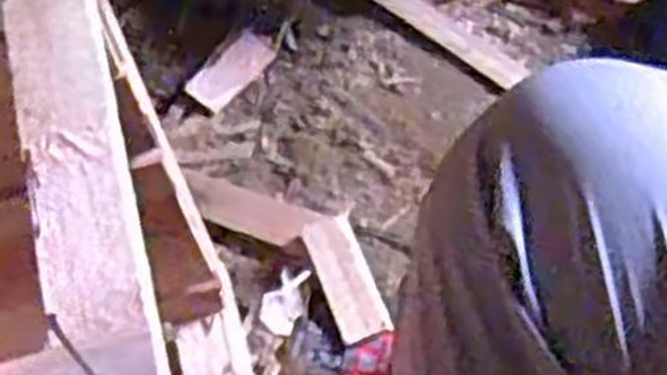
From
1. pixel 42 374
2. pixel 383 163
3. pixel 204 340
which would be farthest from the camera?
pixel 383 163

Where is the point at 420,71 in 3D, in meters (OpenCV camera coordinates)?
(0.071, -0.095, 0.859)

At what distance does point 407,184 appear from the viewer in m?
0.800

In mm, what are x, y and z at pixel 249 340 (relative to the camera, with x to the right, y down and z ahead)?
(-58, 106, 732)

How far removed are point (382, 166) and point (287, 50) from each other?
15.2 cm

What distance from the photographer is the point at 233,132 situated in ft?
2.768

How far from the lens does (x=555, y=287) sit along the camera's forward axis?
1.518ft

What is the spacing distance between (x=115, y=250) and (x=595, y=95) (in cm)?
23.7

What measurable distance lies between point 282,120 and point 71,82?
0.428m

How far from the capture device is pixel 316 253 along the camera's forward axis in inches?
30.19

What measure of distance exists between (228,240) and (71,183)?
15.16 inches

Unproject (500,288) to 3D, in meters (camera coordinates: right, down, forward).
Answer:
(0.076, 0.046, 0.473)

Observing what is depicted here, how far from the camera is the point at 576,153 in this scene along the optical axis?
18.28 inches

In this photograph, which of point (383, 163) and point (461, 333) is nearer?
point (461, 333)

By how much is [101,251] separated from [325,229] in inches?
15.97

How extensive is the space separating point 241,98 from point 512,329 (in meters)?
0.445

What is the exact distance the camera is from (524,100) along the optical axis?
481 mm

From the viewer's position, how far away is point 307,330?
72.8 cm

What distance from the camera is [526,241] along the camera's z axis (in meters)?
0.467

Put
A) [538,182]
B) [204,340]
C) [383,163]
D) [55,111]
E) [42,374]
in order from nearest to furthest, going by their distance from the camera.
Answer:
[42,374]
[55,111]
[538,182]
[204,340]
[383,163]

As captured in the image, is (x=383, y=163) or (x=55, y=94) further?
(x=383, y=163)

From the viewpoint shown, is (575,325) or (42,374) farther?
(575,325)

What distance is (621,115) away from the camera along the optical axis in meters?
0.483
